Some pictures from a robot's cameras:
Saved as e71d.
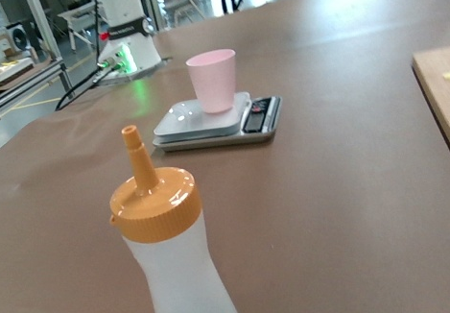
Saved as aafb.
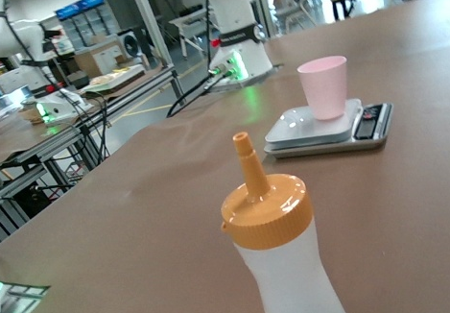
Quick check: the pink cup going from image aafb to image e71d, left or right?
left

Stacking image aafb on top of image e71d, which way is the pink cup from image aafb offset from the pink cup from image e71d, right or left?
right

